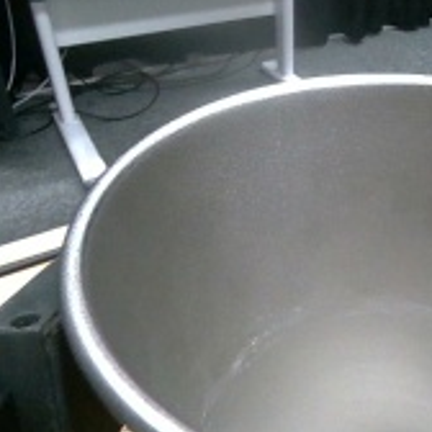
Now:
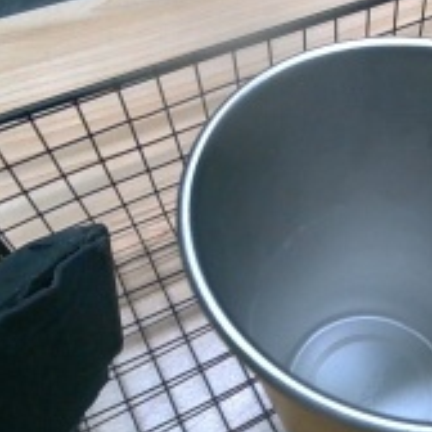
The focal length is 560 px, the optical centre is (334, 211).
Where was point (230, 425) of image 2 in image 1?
out of view
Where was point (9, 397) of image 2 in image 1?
on the gripper
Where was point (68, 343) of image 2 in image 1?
on the gripper
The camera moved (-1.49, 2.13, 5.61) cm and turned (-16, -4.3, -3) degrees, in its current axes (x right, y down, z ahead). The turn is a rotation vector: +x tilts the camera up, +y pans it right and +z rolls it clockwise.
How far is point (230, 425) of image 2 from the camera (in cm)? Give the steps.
In image 1: out of view, so can't triangulate
Depth ≈ 18.2 cm
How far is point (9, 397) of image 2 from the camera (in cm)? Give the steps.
In image 1: it moves with the camera, so can't triangulate
Depth ≈ 6.2 cm
